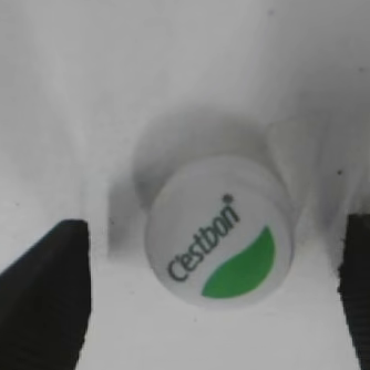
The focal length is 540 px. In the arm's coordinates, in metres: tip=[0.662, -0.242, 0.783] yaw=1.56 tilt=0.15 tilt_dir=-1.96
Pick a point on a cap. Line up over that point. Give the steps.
Cap: pixel (217, 242)
Going straight down, the gripper lands at: (218, 258)
Error right in the image: about 0.001 m
Error up in the image: about 0.011 m
Image right, in the arm's axes = (cos(yaw), sin(yaw)) = (cos(1.56), sin(1.56)) = (0.011, 1.000)
Image up, in the arm's axes = (-sin(yaw), cos(yaw)) = (-1.000, 0.011)
Move = error right * image right + error up * image up = 0.001 * (0.011, 1.000) + 0.011 * (-1.000, 0.011) = (-0.011, 0.001) m
Target = tip + move = (0.662, -0.242) + (-0.011, 0.001) = (0.651, -0.241) m
Distance to move = sqrt((-0.011)^2 + 0.001^2) = 0.011 m
Already lined up (within 0.02 m)? 0.011 < 0.02, so yes
